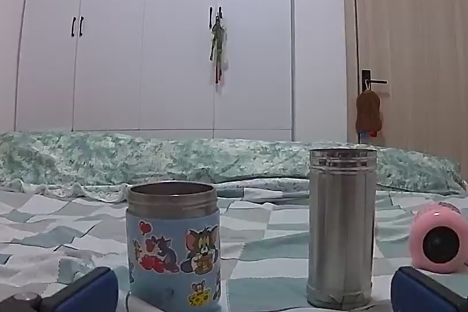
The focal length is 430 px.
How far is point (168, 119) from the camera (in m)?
2.411
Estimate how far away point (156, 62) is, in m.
2.405
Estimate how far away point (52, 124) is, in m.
2.435
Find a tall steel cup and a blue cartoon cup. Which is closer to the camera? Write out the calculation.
Tall steel cup: at (341, 228), depth: about 38.5 cm
Blue cartoon cup: at (176, 250), depth: about 34.0 cm
Depths: 34.0 < 38.5
Answer: blue cartoon cup
